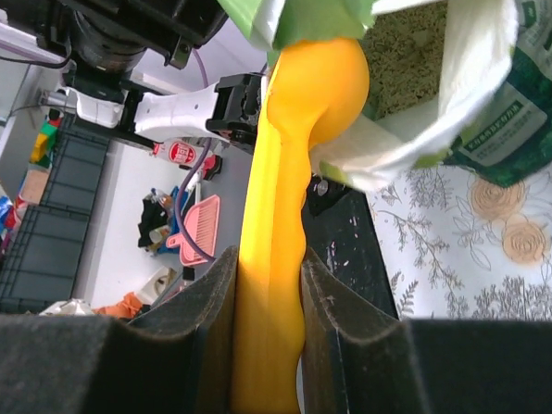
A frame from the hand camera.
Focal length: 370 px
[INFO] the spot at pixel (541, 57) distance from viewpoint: 19.5 cm
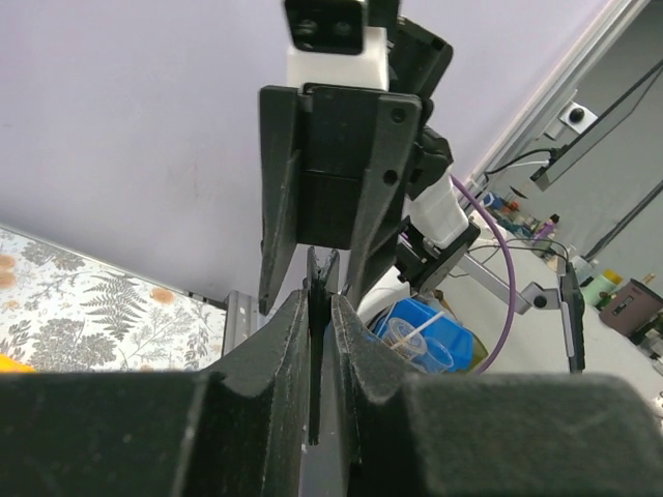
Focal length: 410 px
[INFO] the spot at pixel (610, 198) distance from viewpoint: 256.6 cm
